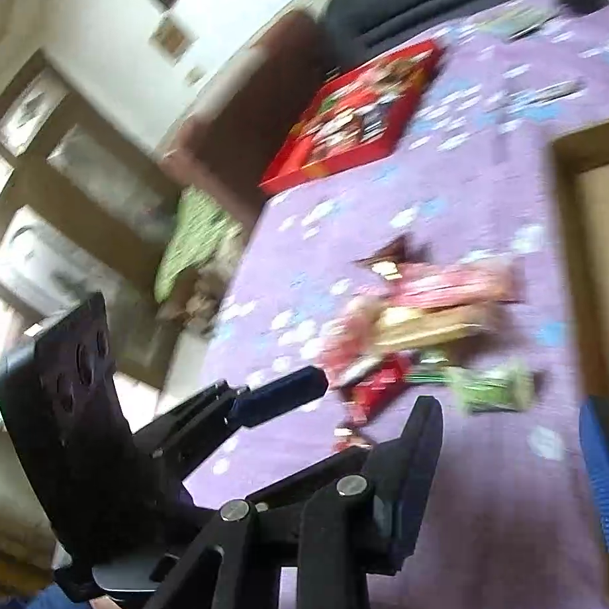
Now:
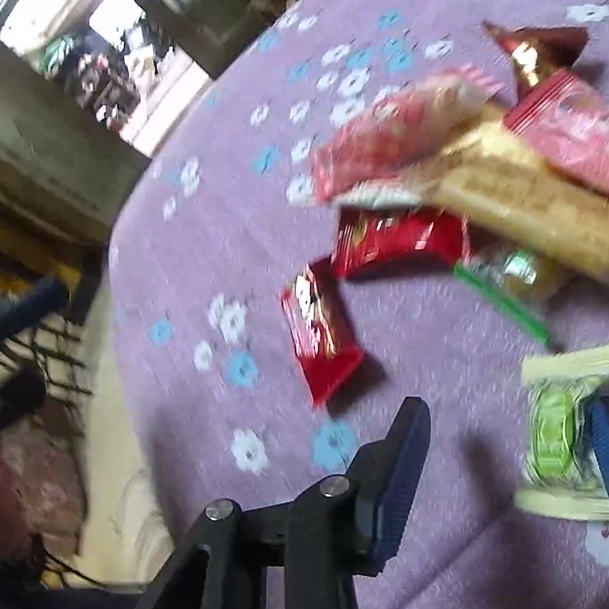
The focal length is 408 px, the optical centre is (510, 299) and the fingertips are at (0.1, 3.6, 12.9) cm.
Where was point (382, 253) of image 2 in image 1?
[372, 396]
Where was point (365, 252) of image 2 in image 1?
[363, 405]
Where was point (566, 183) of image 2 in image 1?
[433, 312]
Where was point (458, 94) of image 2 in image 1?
[365, 304]
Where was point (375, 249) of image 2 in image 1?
[368, 397]
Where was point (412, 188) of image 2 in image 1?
[370, 356]
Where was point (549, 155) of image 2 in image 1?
[420, 306]
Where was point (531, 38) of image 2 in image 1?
[381, 257]
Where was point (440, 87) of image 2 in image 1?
[355, 306]
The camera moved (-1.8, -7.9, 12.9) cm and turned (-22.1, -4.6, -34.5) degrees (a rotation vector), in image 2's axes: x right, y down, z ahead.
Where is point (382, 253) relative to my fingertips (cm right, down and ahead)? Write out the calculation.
Match in image 1: (372, 396)
Lens distortion: small
Without the rotation = (372, 396) rotated by (22.1, 4.6, 34.5) degrees = (420, 160)
Parallax in y = 160 - 253 = -93 px
Pixels from centre = 160 - 299 = -139 px
Depth = (focal length * move down - pixels from centre * move ahead) / parallax = (408 * (-7.9) - (-139) * 12.9) / (-93) = (-3223.2 - (-1793.1)) / (-93) = -1430.1 / (-93) = 15.4 cm
Right of the camera ~ -5.0 cm
Down from the camera ~ -1.8 cm
From the fingertips = (right, down, depth) - fingertips = (-5.0, -1.8, 15.4) - (0.1, 3.6, 12.9) = (-5.1, -5.4, 2.5) cm
Between the fingers? no
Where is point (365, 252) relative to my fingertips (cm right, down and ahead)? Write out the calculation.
Match in image 1: (363, 405)
Lens distortion: large, but it mostly cancels out here
Without the rotation = (363, 405) rotated by (22.1, 4.6, 34.5) degrees = (408, 162)
Parallax in y = 162 - 252 = -90 px
Pixels from centre = 162 - 299 = -137 px
Depth = (focal length * move down - pixels from centre * move ahead) / parallax = (408 * (-7.9) - (-137) * 12.9) / (-90) = (-3223.2 - (-1767.3)) / (-90) = -1455.9 / (-90) = 16.2 cm
Right of the camera ~ -6.1 cm
Down from the camera ~ -1.9 cm
From the fingertips = (right, down, depth) - fingertips = (-6.1, -1.9, 16.2) - (0.1, 3.6, 12.9) = (-6.2, -5.5, 3.3) cm
Between the fingers? no
